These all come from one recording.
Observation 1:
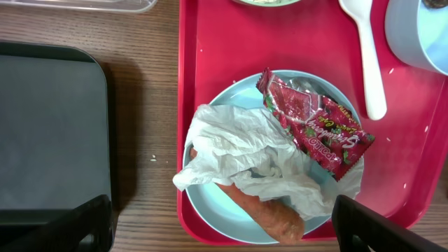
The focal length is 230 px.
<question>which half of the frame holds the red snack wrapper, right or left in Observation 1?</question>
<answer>right</answer>
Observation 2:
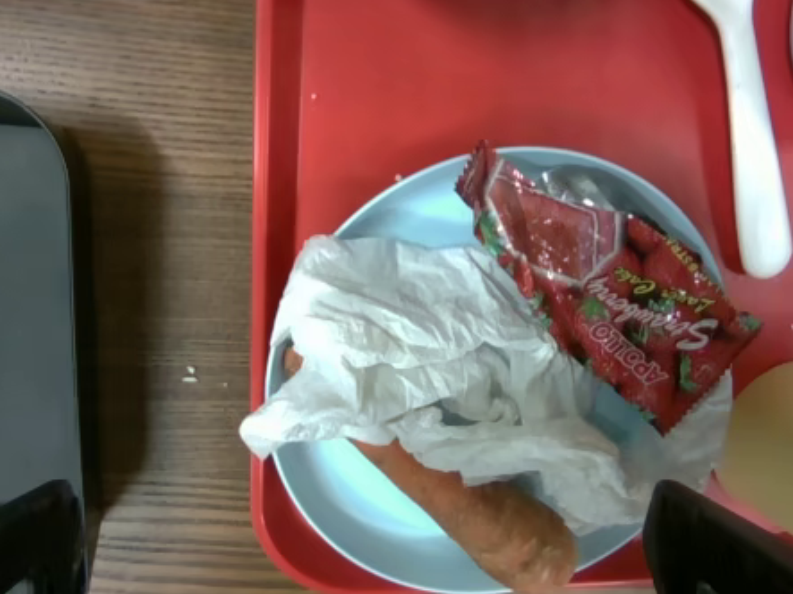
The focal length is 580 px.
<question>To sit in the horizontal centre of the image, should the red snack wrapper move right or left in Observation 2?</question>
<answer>left</answer>
